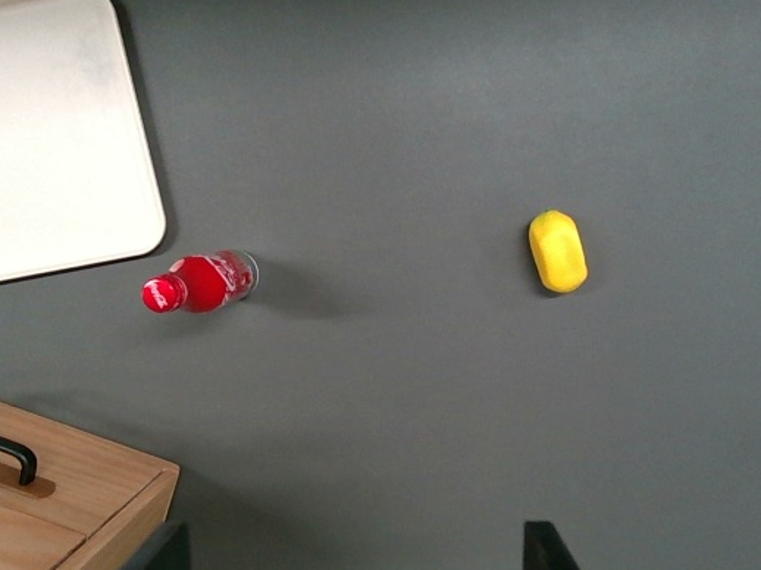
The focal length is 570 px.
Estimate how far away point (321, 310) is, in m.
0.605
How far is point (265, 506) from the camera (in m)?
0.646
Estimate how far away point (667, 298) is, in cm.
59.7
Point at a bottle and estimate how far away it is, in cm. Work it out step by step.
Location: (200, 284)
Opposite edges: (195, 256), (204, 311)
Apparent size = √((204 − 195)² + (311 − 256)²) = 56 px
True size ≈ 4.8 cm
Distance from the camera = focal length × true size / apparent size = 570 × 4.8 / 56 = 48.9 cm
